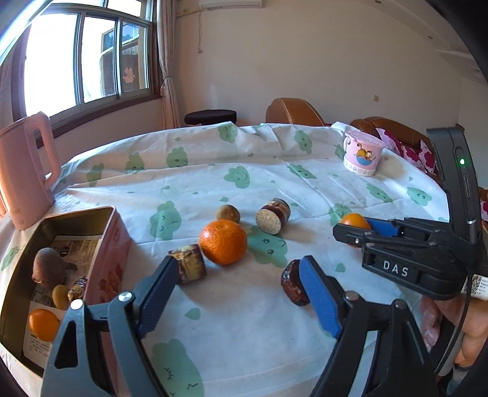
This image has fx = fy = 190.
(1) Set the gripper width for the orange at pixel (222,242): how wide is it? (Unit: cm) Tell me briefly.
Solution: Just about 4.5 cm.
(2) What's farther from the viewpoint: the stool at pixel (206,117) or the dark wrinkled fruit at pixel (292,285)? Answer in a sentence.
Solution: The stool is more distant.
